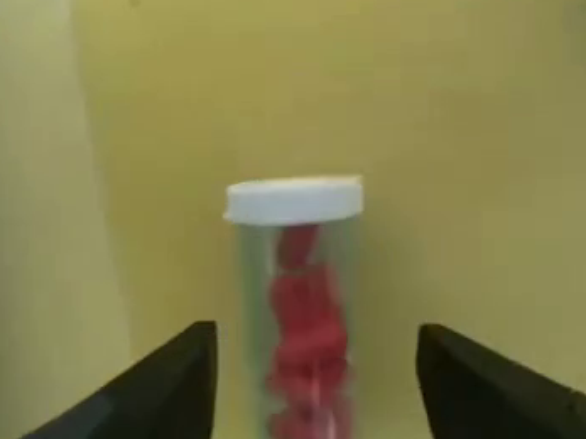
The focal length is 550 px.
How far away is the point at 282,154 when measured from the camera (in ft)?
0.45

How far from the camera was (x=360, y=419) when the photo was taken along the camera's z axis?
13.7cm

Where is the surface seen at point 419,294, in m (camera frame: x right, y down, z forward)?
(0.031, 0.019, 0.137)

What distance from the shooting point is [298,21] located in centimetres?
13.0

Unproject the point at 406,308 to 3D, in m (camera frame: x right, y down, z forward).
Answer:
(0.028, 0.022, 0.137)

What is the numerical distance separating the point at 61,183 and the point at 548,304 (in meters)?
0.12

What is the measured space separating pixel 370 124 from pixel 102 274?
0.08m

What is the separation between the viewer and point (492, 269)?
13.3 centimetres

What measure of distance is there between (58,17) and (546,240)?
0.413 ft

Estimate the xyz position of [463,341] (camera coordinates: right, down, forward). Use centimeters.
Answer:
(3.0, 2.1, 9.6)

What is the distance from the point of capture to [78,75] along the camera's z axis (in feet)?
0.44

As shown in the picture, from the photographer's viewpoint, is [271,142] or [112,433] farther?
[271,142]

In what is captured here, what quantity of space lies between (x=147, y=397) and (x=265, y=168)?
76 mm

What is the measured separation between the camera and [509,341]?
0.13 metres

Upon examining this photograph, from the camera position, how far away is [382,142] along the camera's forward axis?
13.1 cm

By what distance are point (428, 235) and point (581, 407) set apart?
67 millimetres

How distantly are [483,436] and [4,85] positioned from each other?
0.417 feet

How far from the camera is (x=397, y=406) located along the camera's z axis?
0.14 metres

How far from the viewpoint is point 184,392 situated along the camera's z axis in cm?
7.7

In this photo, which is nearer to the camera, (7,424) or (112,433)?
(112,433)
